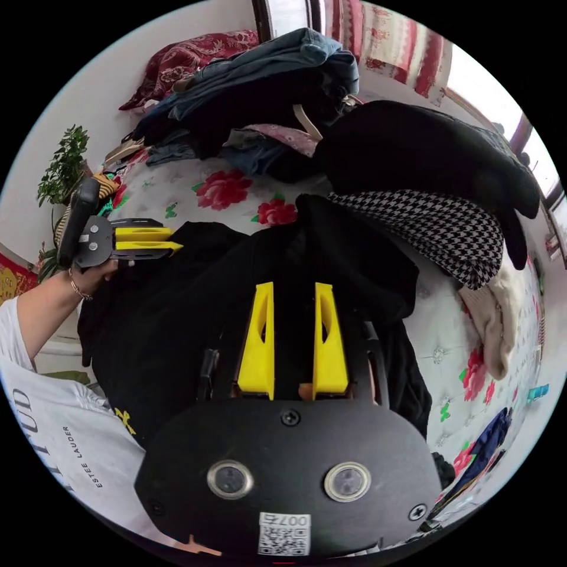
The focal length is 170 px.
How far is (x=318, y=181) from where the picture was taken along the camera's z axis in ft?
1.103

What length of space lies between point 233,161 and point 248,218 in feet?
0.447

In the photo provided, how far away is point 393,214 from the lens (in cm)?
19.5

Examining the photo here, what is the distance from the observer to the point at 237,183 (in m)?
0.343

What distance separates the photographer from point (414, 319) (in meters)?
0.248

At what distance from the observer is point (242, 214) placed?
318 mm

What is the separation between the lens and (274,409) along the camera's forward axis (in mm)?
46

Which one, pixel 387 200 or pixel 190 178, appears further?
pixel 190 178

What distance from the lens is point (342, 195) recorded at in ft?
0.747

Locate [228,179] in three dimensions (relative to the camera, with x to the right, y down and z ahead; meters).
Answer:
(-0.140, -0.273, 0.349)

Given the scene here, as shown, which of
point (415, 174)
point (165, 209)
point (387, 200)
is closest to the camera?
point (415, 174)

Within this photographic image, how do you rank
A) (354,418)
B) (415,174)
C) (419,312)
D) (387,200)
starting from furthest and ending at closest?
(419,312)
(387,200)
(415,174)
(354,418)

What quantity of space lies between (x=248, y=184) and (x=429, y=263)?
444 millimetres

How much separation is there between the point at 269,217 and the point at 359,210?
17.2cm

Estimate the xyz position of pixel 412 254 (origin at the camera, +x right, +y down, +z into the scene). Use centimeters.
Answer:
(26.5, -7.2, 28.0)

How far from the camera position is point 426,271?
0.886ft

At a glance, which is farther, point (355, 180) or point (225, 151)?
point (225, 151)

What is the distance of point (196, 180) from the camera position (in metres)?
0.359

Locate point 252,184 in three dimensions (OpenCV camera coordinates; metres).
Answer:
(-0.076, -0.244, 0.339)

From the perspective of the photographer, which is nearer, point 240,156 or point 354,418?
point 354,418

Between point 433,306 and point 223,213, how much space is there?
1.564 ft

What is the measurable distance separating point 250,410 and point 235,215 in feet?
1.135

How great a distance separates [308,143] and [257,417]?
1.127 feet
